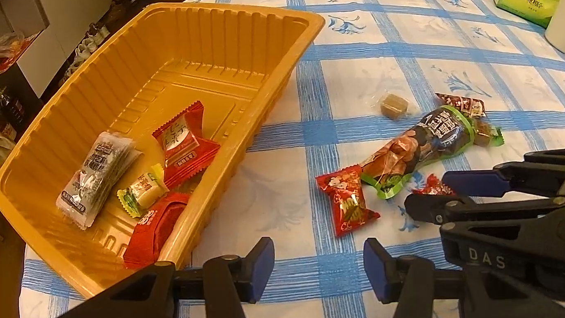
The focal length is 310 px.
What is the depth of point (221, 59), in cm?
29.4
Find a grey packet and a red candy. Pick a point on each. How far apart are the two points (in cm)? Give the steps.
Grey packet: at (95, 178), depth ≈ 19.5 cm
Red candy: at (348, 202), depth ≈ 19.6 cm
Offset in the image plane ≈ 19.6 cm
Depth offset = 19.6 − 19.5 = 0.1 cm
Distance = √(offset in the image plane² + depth offset²) = √(19.6² + 0.1²) = 19.6 cm
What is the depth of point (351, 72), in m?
0.299
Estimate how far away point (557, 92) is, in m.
0.309
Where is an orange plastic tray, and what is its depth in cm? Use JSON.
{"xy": [229, 17], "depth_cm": 26.1}
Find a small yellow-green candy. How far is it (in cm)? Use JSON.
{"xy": [143, 193], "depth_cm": 20.0}
